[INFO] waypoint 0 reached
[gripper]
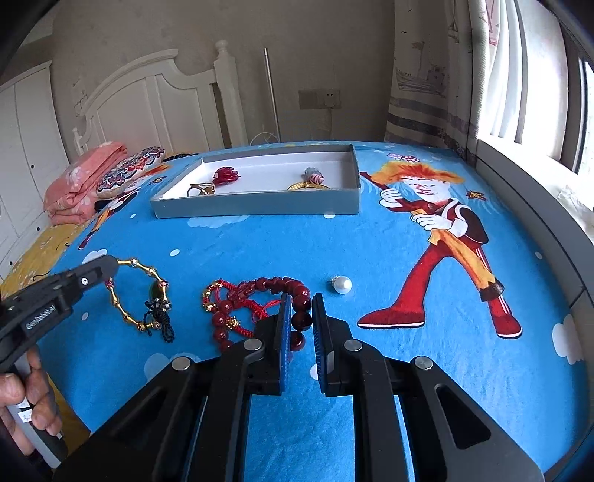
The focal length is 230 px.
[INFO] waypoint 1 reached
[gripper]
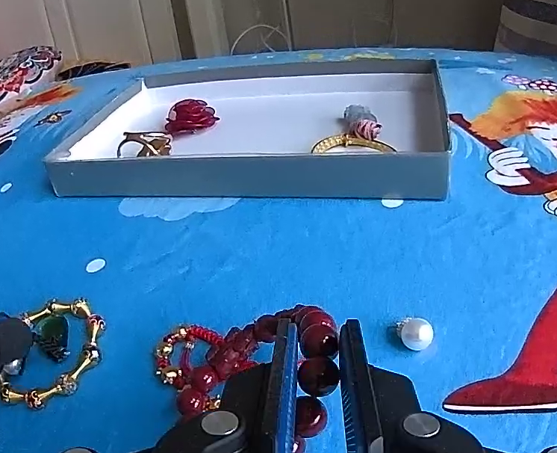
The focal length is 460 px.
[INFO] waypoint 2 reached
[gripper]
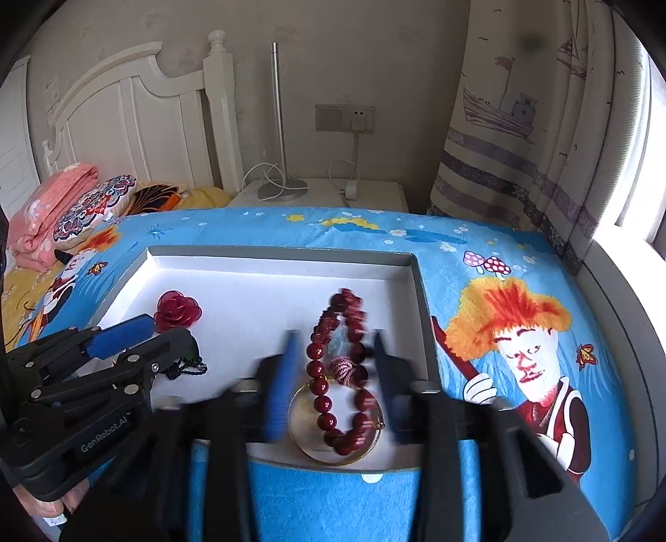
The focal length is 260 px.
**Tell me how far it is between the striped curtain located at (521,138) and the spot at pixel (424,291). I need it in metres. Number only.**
0.443

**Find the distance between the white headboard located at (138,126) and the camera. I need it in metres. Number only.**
0.648

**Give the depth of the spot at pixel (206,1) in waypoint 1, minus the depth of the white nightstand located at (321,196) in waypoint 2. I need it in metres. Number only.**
0.245

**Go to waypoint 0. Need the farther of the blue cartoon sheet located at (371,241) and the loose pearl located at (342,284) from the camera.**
blue cartoon sheet

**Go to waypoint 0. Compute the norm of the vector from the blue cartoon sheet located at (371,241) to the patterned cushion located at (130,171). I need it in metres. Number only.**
0.941

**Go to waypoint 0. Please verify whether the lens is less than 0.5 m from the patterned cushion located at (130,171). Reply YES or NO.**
NO

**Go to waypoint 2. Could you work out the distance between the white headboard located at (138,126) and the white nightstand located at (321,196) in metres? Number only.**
0.817

